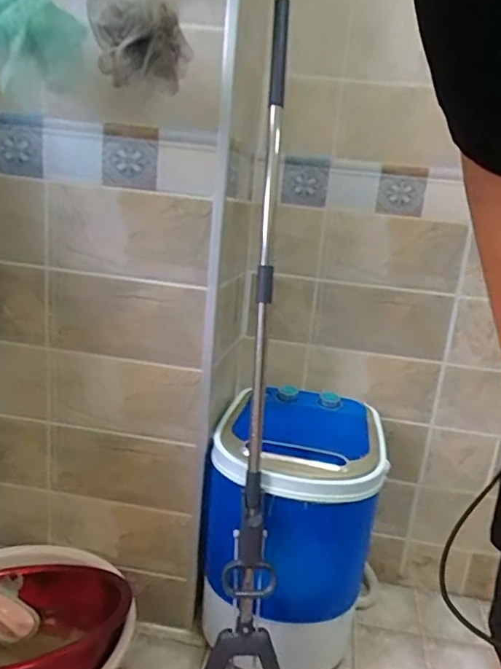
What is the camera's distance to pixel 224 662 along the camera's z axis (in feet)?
2.764

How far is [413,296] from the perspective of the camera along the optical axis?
1.121 meters

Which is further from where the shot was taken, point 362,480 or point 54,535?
point 54,535

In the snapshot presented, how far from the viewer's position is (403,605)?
122.4 centimetres

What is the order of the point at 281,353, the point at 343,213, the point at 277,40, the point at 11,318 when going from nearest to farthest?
the point at 277,40
the point at 11,318
the point at 343,213
the point at 281,353

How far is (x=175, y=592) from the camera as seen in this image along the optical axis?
1.068 meters

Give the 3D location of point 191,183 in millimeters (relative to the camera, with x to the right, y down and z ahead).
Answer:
(-98, -251, 892)

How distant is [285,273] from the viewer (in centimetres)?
115.8

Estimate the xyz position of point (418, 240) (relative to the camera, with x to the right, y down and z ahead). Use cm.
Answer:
(35.2, -19.7, 110.0)

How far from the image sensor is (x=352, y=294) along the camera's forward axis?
1125mm

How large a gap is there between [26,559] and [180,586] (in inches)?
12.35

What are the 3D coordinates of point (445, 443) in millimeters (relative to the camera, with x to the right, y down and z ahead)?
(450, 251, 1188)

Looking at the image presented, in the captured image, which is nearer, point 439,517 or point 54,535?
point 54,535

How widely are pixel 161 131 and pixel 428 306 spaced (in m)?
0.641

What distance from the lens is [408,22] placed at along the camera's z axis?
1.060 metres

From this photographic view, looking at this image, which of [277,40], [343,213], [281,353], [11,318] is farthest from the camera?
[281,353]

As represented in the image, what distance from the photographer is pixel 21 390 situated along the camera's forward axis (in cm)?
102.0

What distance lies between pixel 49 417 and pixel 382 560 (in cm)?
86.1

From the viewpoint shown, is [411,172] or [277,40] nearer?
[277,40]

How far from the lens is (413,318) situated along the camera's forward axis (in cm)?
112.9

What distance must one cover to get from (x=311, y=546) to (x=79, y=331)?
1.889 ft

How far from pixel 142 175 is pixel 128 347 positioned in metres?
0.304

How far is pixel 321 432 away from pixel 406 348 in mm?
272
